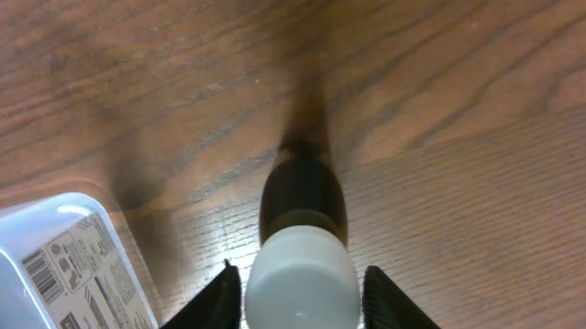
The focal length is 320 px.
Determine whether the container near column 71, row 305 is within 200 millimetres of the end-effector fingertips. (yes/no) Yes
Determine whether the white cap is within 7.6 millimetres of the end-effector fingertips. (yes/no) No
